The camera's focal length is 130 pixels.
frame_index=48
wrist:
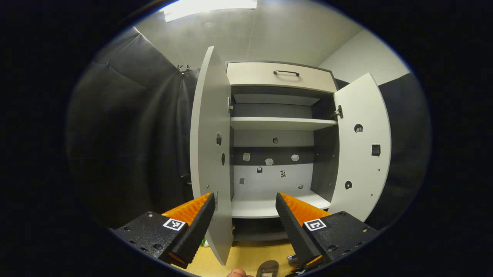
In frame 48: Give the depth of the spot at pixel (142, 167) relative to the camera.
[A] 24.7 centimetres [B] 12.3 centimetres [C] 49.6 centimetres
[C] 49.6 centimetres
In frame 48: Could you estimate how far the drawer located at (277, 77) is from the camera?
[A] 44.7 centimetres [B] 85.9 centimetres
[A] 44.7 centimetres
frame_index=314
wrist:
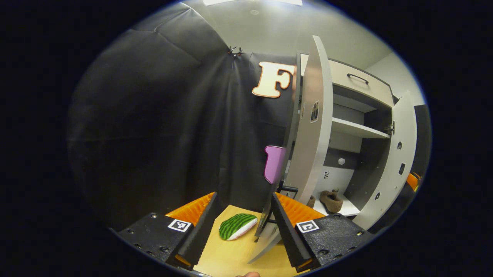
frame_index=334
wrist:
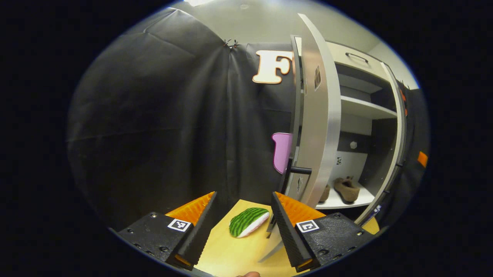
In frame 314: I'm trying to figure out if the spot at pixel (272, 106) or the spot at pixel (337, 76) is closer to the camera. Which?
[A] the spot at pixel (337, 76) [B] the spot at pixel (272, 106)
[A] the spot at pixel (337, 76)
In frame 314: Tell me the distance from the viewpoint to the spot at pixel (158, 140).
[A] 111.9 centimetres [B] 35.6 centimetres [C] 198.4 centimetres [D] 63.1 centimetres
[B] 35.6 centimetres
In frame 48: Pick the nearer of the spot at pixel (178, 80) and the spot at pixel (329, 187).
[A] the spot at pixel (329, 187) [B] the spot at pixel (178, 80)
[A] the spot at pixel (329, 187)
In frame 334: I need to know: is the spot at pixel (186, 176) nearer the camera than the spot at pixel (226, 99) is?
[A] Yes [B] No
[A] Yes
